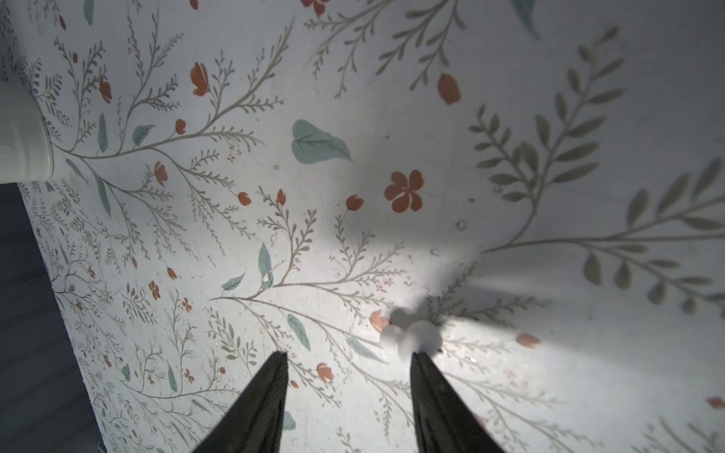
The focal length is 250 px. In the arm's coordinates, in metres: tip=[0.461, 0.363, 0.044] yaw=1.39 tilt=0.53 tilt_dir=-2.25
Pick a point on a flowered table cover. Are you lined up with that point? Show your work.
Flowered table cover: at (318, 164)
Spot straight below the gripper: (382, 322)
Gap right in the picture ≈ -0.032 m
Gap up in the picture ≈ 0.069 m
Picture right, in the arm's axes = (cos(yaw), sin(yaw)) = (cos(1.39), sin(1.39)) = (0.180, 0.984)
Picture up, in the arm's axes = (-sin(yaw), cos(yaw)) = (-0.984, 0.180)
Move = gap right · picture right + gap up · picture up = -0.032 · (0.180, 0.984) + 0.069 · (-0.984, 0.180) = (-0.074, -0.019) m
Goal = tip + move = (0.461, 0.363) + (-0.074, -0.019) = (0.387, 0.344) m
Distance to move = √((-0.074)² + (-0.019)²) = 0.076 m
Lined up (within 0.02 m)? 0.076 ≥ 0.02, so no
